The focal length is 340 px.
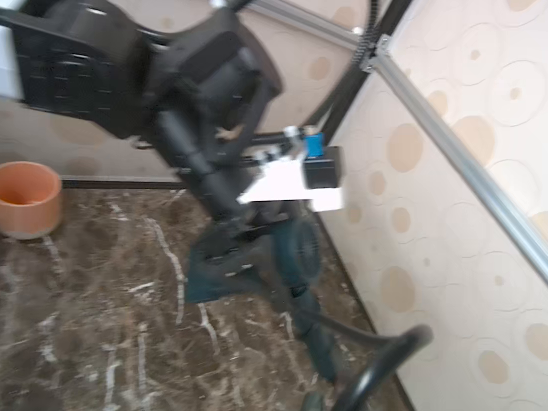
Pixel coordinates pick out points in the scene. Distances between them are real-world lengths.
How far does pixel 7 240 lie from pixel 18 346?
0.17 meters

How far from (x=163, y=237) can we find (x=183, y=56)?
0.53m

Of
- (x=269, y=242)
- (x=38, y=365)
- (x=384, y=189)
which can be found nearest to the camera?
(x=269, y=242)

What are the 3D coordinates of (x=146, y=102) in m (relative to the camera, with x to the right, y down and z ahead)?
(-0.091, -0.071, 0.272)

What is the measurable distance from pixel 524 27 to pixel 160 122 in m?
0.60

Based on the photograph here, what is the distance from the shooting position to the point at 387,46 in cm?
77.3

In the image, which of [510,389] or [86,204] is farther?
[86,204]

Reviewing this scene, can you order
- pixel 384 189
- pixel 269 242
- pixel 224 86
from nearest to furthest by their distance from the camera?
pixel 224 86 < pixel 269 242 < pixel 384 189

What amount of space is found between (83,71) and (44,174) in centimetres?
46.4

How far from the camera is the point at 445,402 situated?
65.3 cm

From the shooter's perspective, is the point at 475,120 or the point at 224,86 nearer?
the point at 224,86

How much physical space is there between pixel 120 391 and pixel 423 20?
2.803 feet

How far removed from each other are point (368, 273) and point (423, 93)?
0.43m

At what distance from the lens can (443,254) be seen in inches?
25.88

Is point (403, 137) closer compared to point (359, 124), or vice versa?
point (403, 137)

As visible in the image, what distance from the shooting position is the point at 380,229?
80.8 cm

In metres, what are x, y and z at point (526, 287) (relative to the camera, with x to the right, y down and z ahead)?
(0.443, 0.135, 0.514)

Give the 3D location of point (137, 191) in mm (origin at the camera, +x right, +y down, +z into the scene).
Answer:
(-285, -27, 794)

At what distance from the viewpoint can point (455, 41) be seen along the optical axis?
2.052 feet

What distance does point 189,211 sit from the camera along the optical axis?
810 millimetres

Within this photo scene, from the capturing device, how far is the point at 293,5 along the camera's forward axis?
66.9 cm

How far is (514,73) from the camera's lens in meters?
0.53

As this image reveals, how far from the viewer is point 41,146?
0.74m
